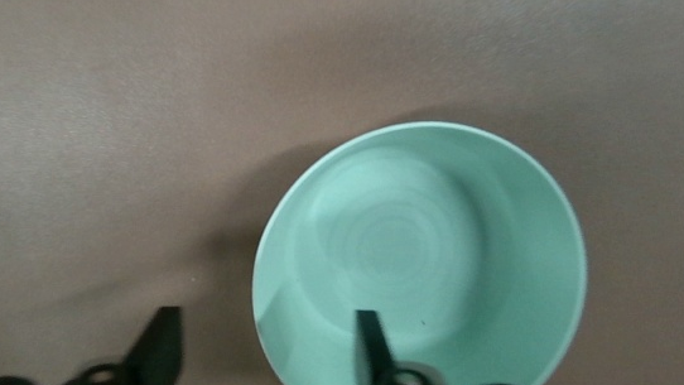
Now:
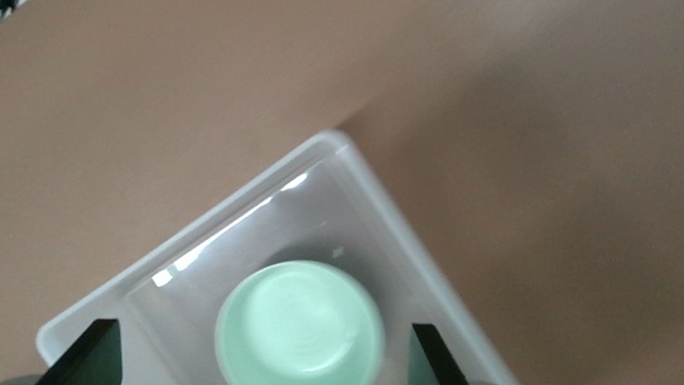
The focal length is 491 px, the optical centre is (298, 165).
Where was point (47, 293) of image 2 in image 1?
out of view
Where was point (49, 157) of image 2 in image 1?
out of view
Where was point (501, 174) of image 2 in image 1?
[70, 275]
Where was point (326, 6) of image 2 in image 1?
out of view
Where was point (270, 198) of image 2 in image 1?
out of view
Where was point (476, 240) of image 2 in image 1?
out of view
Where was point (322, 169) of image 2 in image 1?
out of view
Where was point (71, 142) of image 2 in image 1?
out of view
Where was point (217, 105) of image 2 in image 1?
out of view
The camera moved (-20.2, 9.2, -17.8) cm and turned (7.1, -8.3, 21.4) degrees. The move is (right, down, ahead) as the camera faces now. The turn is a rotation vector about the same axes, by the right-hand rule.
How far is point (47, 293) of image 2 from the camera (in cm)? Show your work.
In image 1: out of view, so can't triangulate
Estimated depth ≈ 42.0 cm
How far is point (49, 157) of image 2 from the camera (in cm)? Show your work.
In image 1: out of view, so can't triangulate
Estimated depth ≈ 41.7 cm
